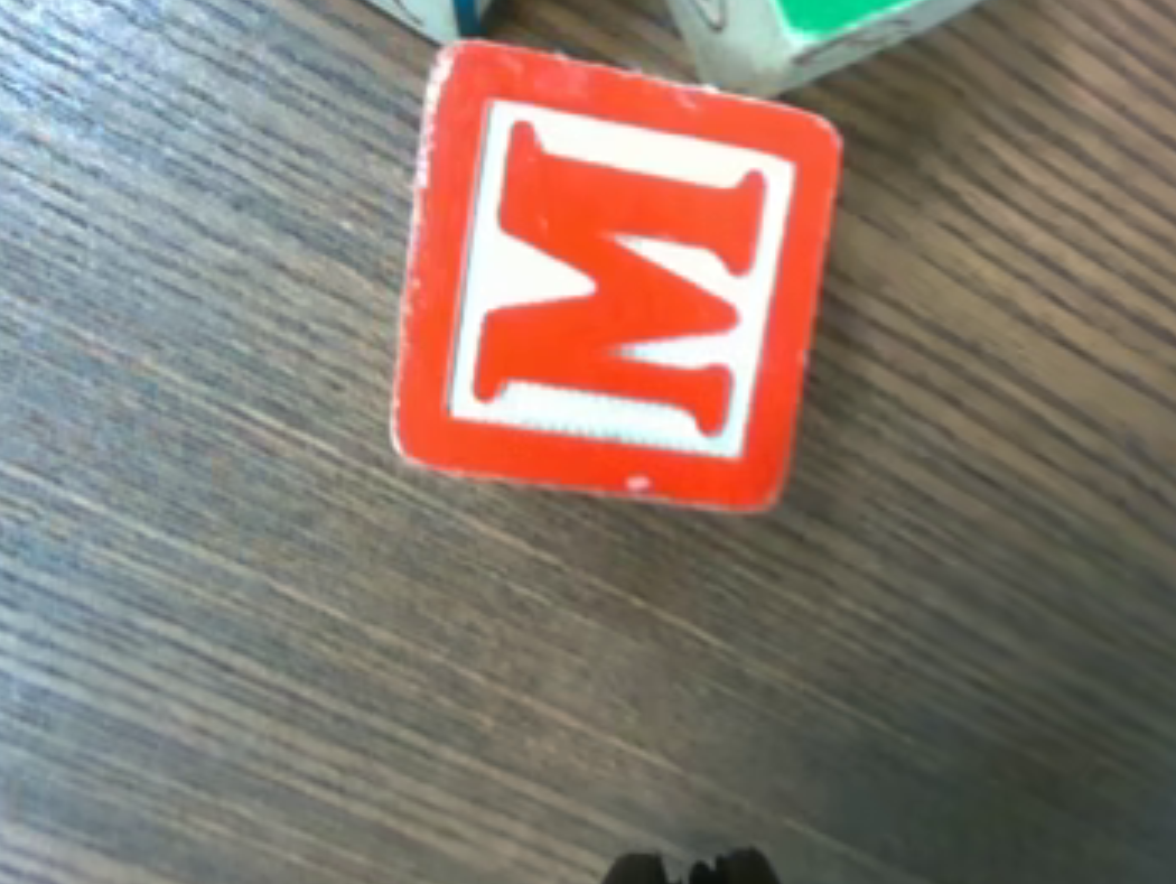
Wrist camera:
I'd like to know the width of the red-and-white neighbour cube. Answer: 3.0 centimeters.
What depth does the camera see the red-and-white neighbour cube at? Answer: 7.9 centimeters.
